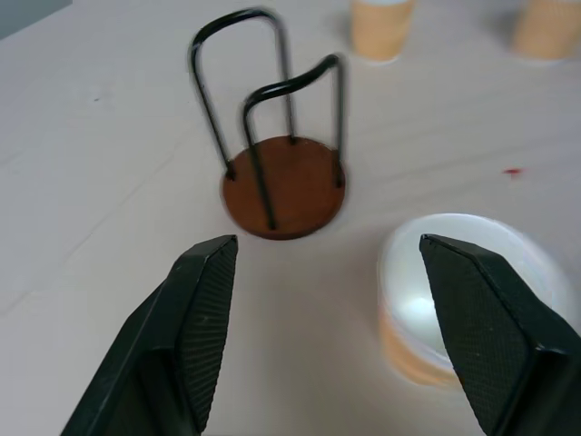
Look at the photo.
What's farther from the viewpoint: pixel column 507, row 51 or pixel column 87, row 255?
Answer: pixel column 507, row 51
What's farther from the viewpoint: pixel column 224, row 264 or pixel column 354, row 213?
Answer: pixel column 354, row 213
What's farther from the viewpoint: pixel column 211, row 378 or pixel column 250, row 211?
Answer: pixel column 250, row 211
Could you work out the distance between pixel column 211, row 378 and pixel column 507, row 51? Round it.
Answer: 44 cm
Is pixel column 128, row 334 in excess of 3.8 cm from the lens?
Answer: yes
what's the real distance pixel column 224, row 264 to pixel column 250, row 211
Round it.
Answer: 20 cm
